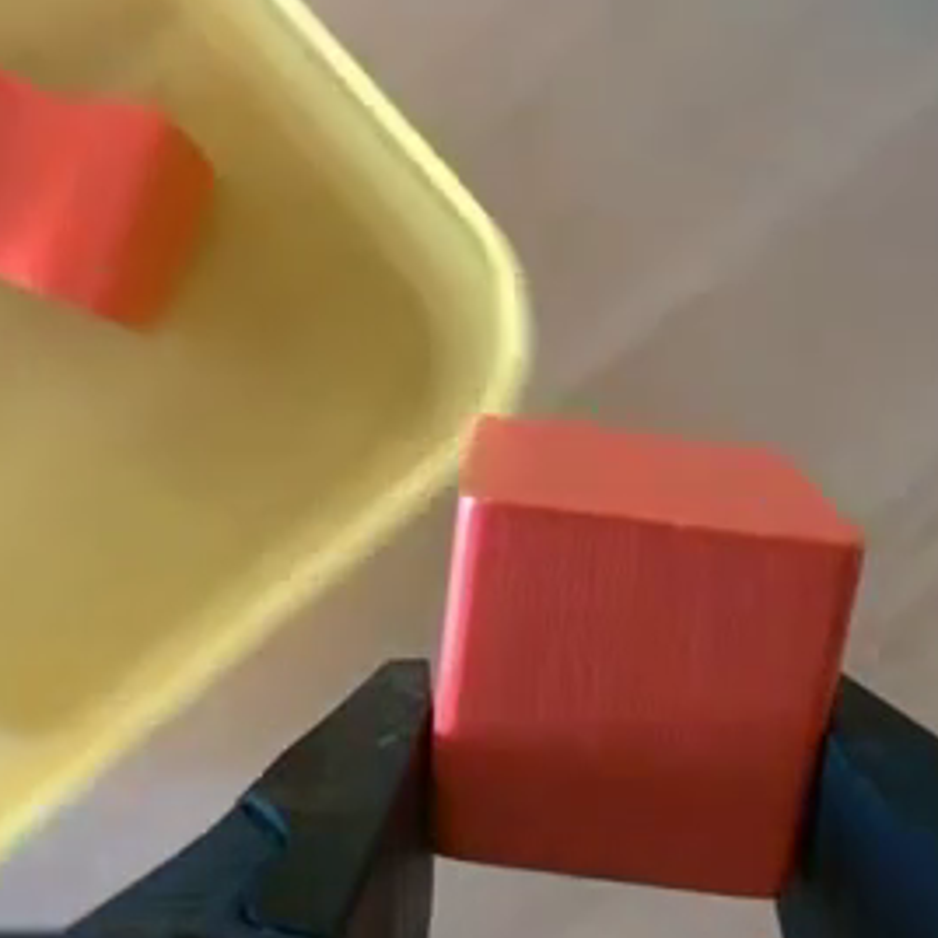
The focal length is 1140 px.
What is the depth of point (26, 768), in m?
0.19
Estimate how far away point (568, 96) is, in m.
0.18
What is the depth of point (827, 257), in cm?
18.6
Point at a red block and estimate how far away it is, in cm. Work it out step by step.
Pixel: (652, 582)
Endpoints: (445, 632), (834, 682)
Size in pixels = √((834 − 445)² + (682 − 632)²) = 392 px
True size ≈ 2.9 cm
Distance = focal length × true size ÷ size in pixels = 1140 × 2.9 ÷ 392 = 8.4 cm
